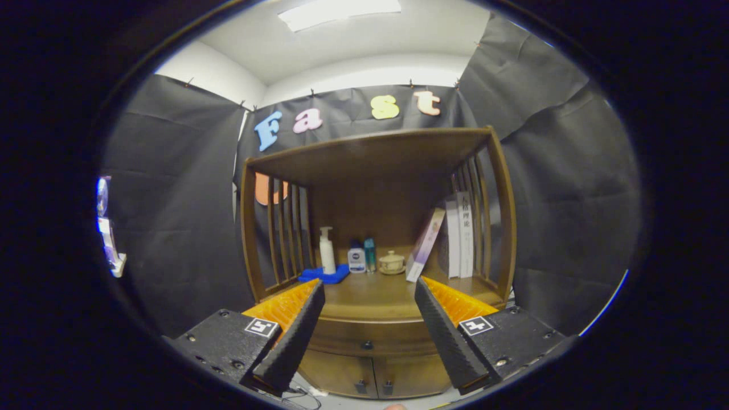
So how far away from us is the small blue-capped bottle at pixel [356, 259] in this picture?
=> 61.8 cm
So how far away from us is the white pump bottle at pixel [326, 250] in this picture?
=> 59.2 cm
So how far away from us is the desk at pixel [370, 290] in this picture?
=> 44.9 cm
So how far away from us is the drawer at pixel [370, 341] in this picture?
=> 28.4 cm
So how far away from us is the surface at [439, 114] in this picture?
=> 106.7 cm
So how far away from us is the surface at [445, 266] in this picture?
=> 49.1 cm
